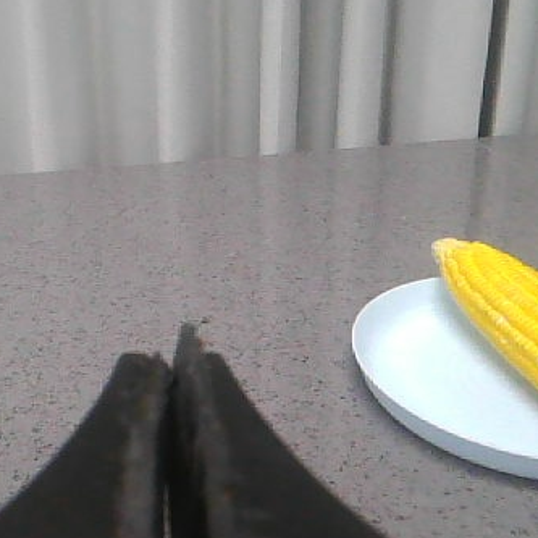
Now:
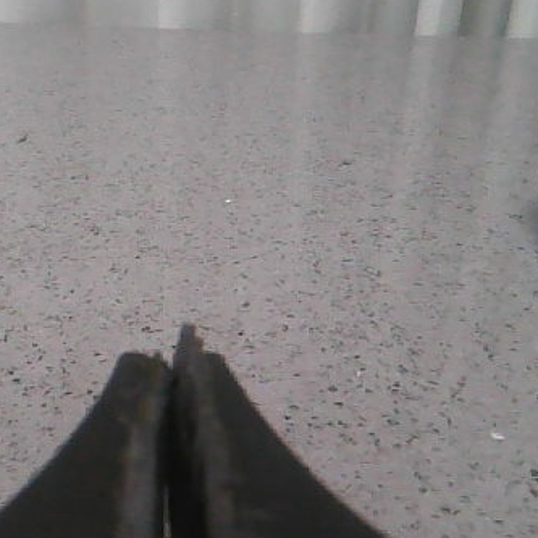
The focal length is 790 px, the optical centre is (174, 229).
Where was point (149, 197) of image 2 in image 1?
[40, 385]
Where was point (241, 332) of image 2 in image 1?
hidden
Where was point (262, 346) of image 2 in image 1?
out of view
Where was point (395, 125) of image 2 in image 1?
[244, 268]
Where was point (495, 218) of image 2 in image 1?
[323, 367]
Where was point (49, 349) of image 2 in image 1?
out of view
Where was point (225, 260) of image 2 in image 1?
hidden
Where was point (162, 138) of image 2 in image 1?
[46, 311]
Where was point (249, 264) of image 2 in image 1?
hidden
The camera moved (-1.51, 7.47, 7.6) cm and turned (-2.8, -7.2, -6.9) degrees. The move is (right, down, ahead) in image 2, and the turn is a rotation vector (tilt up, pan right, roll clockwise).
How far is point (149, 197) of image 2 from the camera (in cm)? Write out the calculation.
Same point in image 1: (40, 385)
Lens distortion: small
Corrected for the turn = (40, 385) rotated by (2.8, 7.2, 6.9) degrees = (126, 332)
Disparity in y = 332 - 197 = 135 px
Pixels from centre = 332 - 229 = 103 px
Depth = (focal length * move down - pixels from centre * move ahead) / disparity = (790 * 7.47 - 103 * 7.6) / 135 = (5901.3 - 782.8) / 135 = 5118.5 / 135 = 37.9 cm
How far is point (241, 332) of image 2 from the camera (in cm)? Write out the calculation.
Same point in image 1: hidden, so can't triangulate
Depth ≈ 27.7 cm
